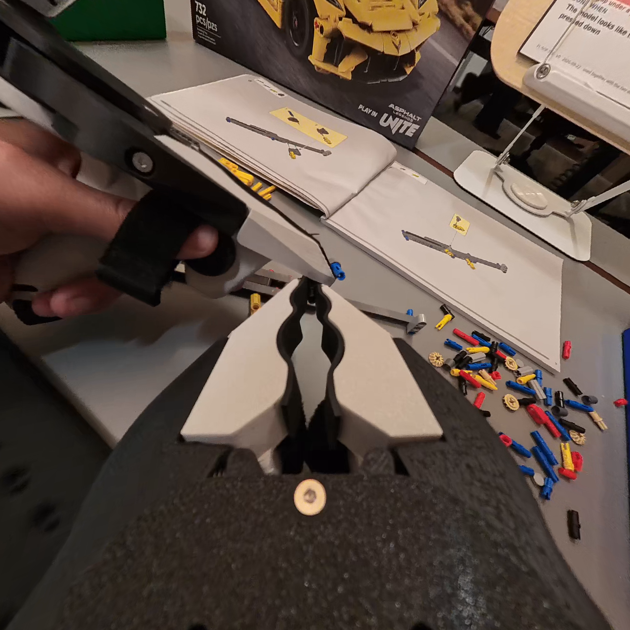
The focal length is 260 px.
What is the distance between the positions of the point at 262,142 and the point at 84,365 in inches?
11.63

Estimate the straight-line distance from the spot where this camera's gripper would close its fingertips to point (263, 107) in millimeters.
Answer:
351

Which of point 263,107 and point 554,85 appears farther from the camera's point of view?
point 263,107

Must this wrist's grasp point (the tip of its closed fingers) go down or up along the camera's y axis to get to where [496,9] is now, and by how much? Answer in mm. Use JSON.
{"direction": "up", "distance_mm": 1127}

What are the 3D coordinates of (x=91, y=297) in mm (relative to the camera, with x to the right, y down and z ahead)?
(-109, -8, 129)

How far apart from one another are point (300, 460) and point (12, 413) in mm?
144

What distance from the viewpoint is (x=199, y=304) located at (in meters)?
0.196

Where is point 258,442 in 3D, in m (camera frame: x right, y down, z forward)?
(-0.014, 0.032, 0.067)

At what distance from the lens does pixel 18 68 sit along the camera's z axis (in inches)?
2.87

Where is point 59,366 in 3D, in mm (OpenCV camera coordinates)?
(-149, 30, 154)

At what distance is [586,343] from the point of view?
0.932ft

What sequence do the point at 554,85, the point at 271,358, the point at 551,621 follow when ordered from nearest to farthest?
the point at 551,621 → the point at 271,358 → the point at 554,85

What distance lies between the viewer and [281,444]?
0.162 meters

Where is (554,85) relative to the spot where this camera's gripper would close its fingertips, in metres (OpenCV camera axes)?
(0.248, -0.222, 0.120)

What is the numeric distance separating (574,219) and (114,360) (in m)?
0.631

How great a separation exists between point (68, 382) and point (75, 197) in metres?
0.114

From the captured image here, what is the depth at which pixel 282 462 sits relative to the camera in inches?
6.24

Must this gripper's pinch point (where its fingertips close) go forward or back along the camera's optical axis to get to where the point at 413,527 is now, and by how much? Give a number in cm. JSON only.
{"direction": "back", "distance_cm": 10.7}

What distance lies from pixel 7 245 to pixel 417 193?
375mm

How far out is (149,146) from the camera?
84mm

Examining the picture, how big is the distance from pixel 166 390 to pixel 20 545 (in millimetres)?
104

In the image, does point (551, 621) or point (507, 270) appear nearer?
point (551, 621)

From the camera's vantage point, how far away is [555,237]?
14.98 inches

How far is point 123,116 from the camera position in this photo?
86 millimetres

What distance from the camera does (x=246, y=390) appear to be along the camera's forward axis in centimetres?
7.6

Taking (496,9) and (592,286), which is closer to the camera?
(592,286)

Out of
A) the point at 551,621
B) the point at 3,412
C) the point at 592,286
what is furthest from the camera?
the point at 592,286
